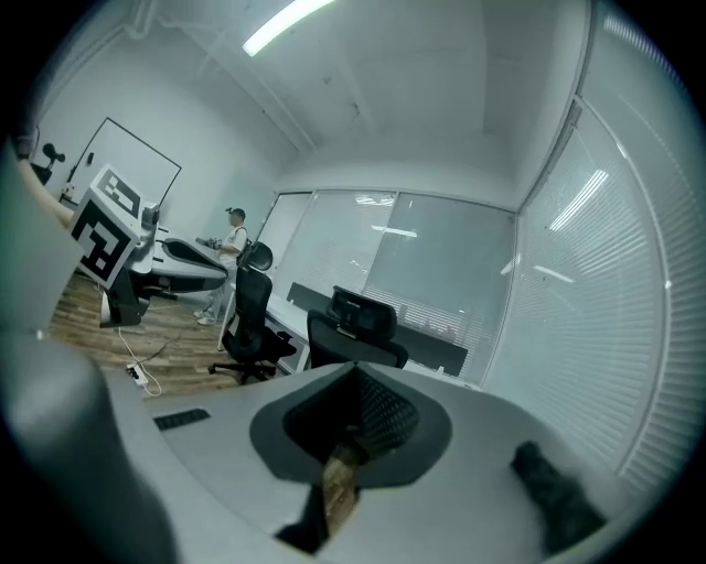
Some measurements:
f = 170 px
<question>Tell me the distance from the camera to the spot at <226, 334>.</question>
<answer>The depth is 115 cm.</answer>
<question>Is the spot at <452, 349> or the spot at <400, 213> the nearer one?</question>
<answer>Looks like the spot at <452, 349>.</answer>
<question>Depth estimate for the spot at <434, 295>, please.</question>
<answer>That's 139 cm.</answer>
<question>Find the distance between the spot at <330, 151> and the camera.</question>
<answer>Close to 251 cm.</answer>
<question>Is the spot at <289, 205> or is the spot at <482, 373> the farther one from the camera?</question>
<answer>That would be the spot at <289, 205>.</answer>
